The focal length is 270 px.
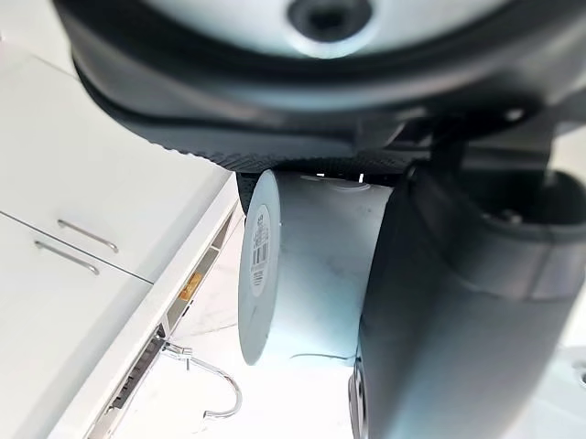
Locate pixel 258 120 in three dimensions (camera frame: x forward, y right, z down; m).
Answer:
(0.048, -0.008, -0.020)

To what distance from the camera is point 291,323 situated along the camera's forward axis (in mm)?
72

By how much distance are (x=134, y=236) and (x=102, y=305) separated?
15.7 cm

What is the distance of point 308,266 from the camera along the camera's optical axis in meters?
0.071

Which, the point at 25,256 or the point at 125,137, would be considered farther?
the point at 125,137

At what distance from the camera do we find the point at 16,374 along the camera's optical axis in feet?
1.541

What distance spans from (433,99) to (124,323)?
0.654 m

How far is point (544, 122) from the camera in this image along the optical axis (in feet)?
0.143

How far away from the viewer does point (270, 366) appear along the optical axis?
3.05 inches

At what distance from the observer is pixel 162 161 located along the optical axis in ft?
2.359

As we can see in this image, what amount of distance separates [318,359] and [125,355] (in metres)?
0.608

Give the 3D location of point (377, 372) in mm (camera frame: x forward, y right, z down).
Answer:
(62, 17, 32)

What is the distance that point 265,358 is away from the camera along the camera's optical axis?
0.250ft

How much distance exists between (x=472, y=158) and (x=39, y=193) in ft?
2.655

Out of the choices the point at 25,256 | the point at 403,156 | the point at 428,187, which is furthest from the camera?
the point at 25,256

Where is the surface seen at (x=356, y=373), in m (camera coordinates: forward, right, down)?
(0.076, 0.014, 0.039)

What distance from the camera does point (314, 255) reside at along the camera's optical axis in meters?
0.072

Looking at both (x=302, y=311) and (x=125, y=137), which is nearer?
(x=302, y=311)

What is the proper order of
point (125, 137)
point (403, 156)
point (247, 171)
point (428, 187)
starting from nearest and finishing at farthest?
point (428, 187)
point (403, 156)
point (247, 171)
point (125, 137)

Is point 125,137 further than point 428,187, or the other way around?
point 125,137

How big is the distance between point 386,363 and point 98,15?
0.260 feet

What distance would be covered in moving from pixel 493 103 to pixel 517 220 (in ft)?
0.062

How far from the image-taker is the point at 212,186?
0.730m
